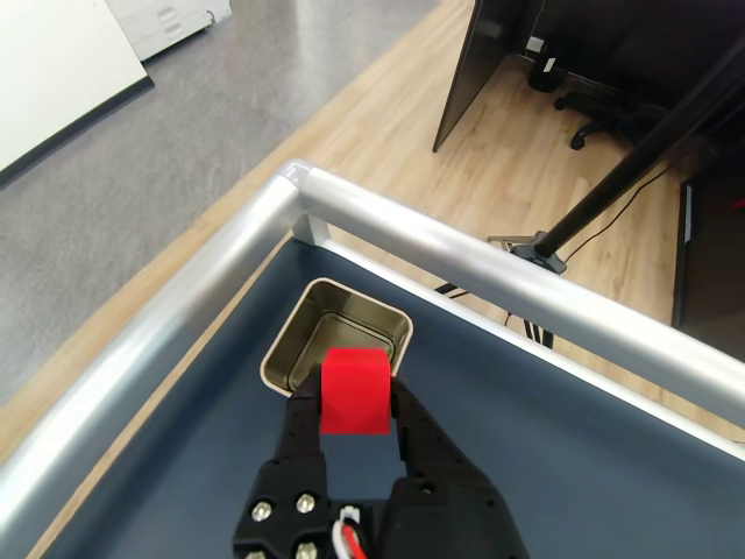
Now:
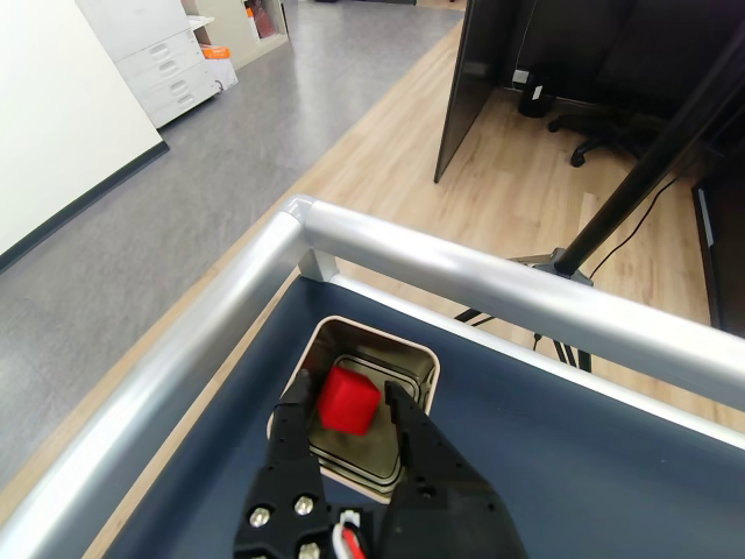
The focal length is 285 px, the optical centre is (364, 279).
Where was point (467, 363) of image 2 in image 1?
[441, 331]
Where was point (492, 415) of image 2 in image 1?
[456, 374]
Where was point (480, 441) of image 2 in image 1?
[443, 395]
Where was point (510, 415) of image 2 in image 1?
[471, 375]
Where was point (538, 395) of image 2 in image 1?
[497, 360]
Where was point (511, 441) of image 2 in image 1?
[469, 397]
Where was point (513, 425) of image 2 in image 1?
[473, 384]
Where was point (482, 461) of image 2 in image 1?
[443, 411]
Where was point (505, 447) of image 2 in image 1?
[463, 401]
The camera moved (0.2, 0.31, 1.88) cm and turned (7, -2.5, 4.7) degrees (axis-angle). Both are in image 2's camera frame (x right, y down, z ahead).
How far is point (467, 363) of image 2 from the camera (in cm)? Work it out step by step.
In image 1: (441, 331)
Lens distortion: small
Without the rotation = (441, 331) rotated by (-7, 2.5, -4.7) degrees = (463, 362)
Parallax in x = 463 - 467 = -4 px, too small to triangulate
Depth ≈ 22.9 cm
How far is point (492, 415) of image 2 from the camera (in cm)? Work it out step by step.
In image 1: (456, 374)
Lens distortion: small
Without the rotation = (456, 374) rotated by (-7, 2.5, -4.7) degrees = (484, 407)
Parallax in x = 484 - 492 = -8 px, too small to triangulate
Depth ≈ 21.7 cm
